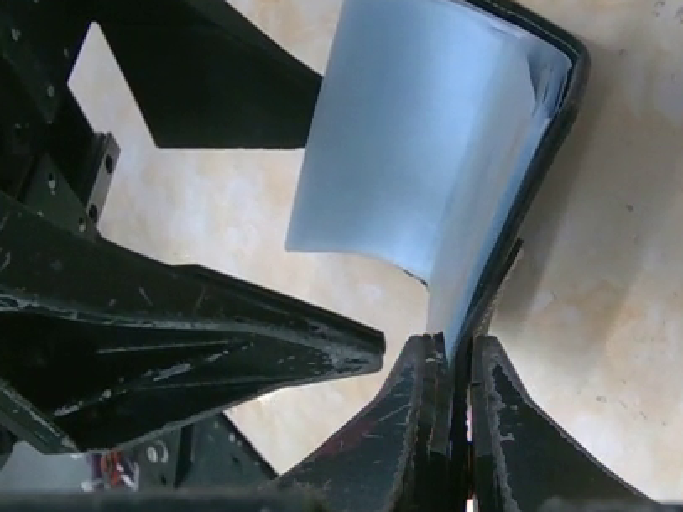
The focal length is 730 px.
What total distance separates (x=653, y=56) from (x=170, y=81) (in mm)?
143

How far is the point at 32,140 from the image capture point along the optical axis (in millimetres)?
200

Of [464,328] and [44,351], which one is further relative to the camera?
[44,351]

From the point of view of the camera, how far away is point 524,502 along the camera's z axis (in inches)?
2.66

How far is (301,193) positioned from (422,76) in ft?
0.178

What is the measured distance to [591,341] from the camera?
8.46 inches

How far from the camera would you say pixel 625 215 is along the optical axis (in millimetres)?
198

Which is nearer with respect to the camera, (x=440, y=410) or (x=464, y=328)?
(x=440, y=410)

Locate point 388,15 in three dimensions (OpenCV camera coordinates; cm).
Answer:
(1.5, -7.2, 21.8)

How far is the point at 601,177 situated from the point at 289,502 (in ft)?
0.616

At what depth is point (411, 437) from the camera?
0.296ft

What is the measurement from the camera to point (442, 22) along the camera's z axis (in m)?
0.221

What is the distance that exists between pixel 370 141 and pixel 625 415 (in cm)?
11.7

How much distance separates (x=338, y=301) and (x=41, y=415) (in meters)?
0.151

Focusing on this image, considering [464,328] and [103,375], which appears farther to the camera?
[103,375]

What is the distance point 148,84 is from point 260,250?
5.10 inches

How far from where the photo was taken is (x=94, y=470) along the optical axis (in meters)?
0.536

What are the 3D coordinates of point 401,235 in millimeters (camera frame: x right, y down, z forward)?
(22, -7, 252)

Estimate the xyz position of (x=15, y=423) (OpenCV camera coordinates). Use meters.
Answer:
(-0.073, 0.038, 0.183)

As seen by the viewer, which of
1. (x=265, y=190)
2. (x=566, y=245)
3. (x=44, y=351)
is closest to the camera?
(x=44, y=351)

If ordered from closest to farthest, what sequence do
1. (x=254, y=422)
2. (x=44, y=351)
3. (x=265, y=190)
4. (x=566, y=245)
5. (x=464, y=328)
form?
(x=464, y=328) → (x=44, y=351) → (x=566, y=245) → (x=265, y=190) → (x=254, y=422)

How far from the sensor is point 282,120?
239 millimetres

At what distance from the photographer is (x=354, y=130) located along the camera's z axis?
0.766 feet
